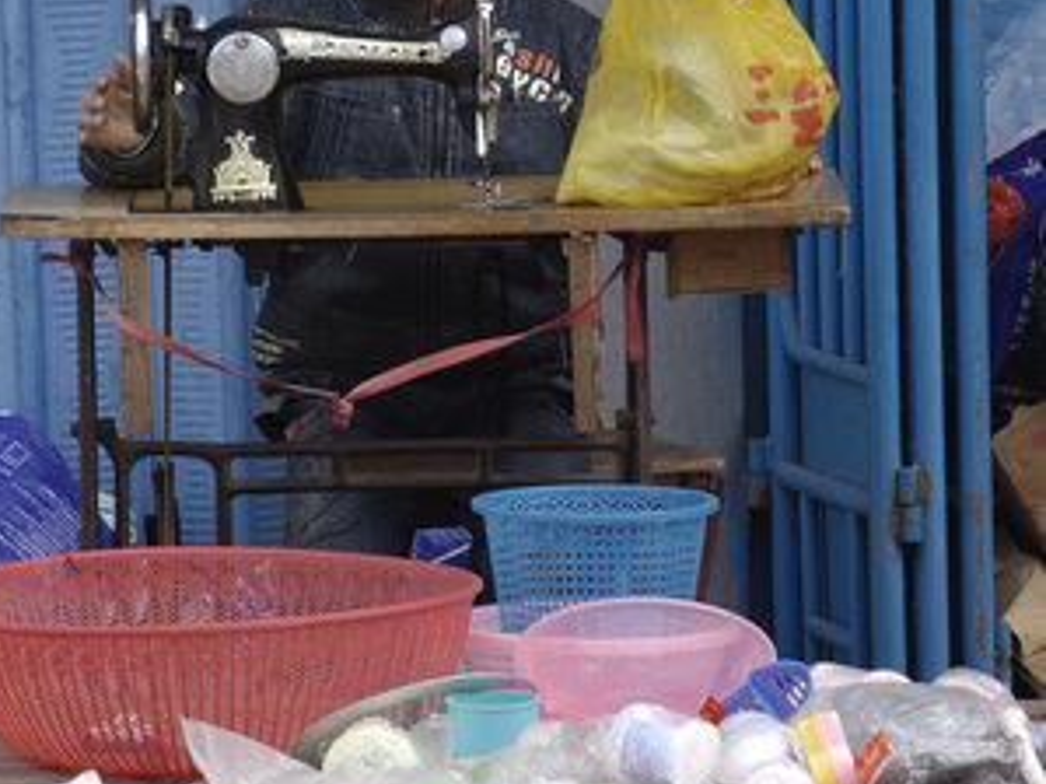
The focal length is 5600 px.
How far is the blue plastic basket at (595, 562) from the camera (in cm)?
600.7
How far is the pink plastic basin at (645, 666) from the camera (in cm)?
531.6
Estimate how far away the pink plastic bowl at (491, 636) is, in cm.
567.0
